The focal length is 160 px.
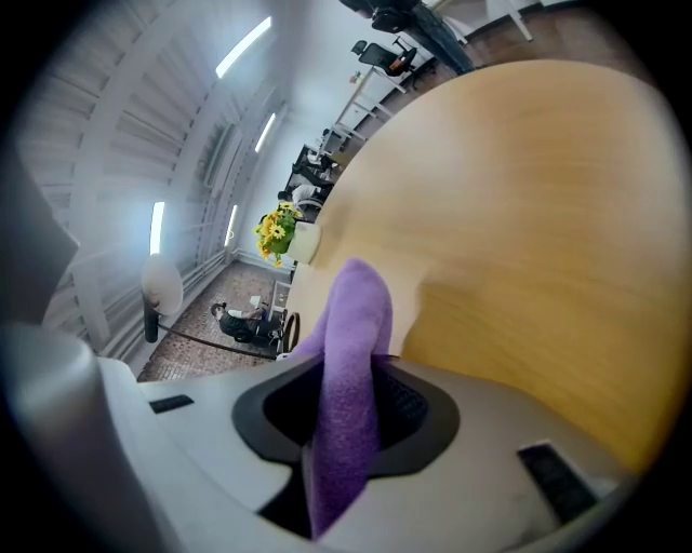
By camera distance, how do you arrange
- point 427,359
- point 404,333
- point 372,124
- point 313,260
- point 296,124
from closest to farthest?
point 427,359 < point 404,333 < point 313,260 < point 372,124 < point 296,124

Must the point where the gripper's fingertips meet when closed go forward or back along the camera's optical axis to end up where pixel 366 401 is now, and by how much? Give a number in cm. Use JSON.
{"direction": "back", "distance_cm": 2.8}

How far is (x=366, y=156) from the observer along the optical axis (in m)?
0.329

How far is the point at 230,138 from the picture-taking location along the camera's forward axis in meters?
2.344

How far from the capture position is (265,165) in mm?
4018

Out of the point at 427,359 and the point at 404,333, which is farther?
the point at 404,333

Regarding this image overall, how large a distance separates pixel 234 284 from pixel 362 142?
4806 millimetres

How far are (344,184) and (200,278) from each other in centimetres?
468.1

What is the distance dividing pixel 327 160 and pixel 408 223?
17.617 feet

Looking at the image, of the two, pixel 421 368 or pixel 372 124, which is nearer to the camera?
pixel 421 368

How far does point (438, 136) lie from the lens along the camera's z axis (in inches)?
5.47

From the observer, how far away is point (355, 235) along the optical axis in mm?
261

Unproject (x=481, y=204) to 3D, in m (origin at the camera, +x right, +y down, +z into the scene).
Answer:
(0.095, -0.049, 0.091)

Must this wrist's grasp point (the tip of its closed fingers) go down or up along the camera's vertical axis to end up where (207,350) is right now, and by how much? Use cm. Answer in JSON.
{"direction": "down", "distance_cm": 117.5}

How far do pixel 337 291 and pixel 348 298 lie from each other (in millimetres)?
11

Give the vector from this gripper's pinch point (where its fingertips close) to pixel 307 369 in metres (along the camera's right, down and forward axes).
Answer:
(-0.013, -0.004, -0.032)

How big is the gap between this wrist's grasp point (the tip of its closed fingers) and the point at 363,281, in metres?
0.051

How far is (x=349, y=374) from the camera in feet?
0.273

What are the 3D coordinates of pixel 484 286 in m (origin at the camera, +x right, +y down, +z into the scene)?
(0.083, 0.008, 0.081)

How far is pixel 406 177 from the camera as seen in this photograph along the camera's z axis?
0.178 meters

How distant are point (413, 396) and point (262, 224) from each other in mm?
500

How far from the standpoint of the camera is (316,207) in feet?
6.746

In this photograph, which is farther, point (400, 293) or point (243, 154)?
point (243, 154)

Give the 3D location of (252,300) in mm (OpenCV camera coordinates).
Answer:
(-1935, 556, 3049)

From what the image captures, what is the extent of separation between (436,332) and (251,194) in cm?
559.7

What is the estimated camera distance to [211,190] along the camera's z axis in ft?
8.901

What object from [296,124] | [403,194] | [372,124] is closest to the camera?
[403,194]
